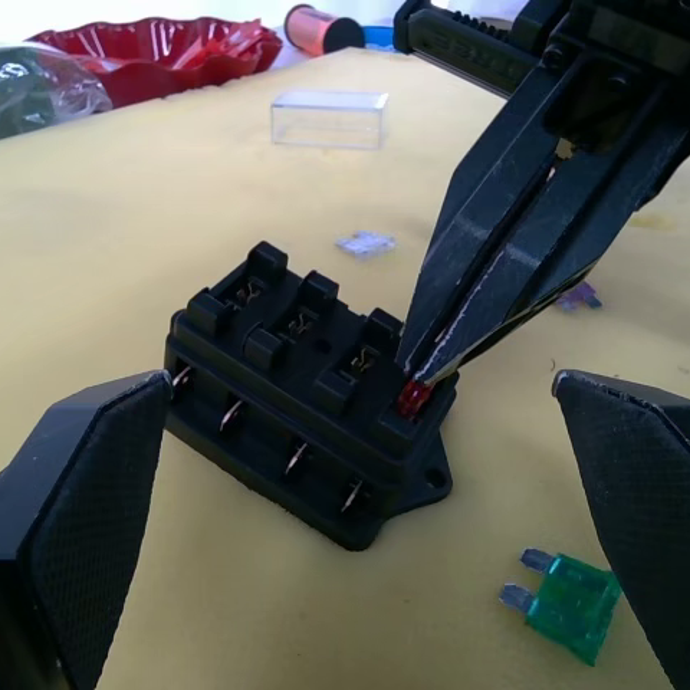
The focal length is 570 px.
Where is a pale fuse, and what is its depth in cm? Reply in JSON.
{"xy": [364, 245], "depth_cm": 23.8}
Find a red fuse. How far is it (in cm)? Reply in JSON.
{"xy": [411, 397], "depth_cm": 12.0}
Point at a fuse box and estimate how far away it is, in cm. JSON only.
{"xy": [301, 411], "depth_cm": 12.7}
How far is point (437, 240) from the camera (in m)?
0.114
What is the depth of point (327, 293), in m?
0.146
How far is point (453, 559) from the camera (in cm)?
12.1
